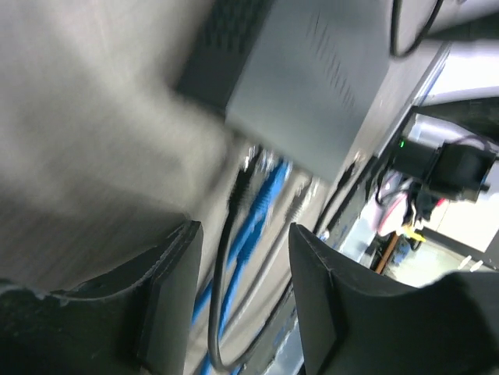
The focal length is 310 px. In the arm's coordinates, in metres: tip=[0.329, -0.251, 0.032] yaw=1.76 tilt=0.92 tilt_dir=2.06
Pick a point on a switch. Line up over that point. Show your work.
Switch: pixel (311, 79)
Where the gripper would land: (209, 208)
Error right in the picture ~ 0.043 m
Error up in the picture ~ 0.061 m
Picture right, in the arm's axes = (cos(yaw), sin(yaw)) = (cos(1.76), sin(1.76)) = (-0.188, 0.982)
Picture up, in the arm's axes = (-sin(yaw), cos(yaw)) = (-0.982, -0.188)
Move = error right * picture right + error up * picture up = 0.043 * (-0.188, 0.982) + 0.061 * (-0.982, -0.188) = (-0.068, 0.031) m
New position = tip + move = (0.329, -0.251) + (-0.068, 0.031) = (0.261, -0.220) m
Distance to move = sqrt((-0.068)**2 + 0.031**2) = 0.075 m
Lined up to begin with (within 0.02 m)? 0.075 >= 0.02, so no
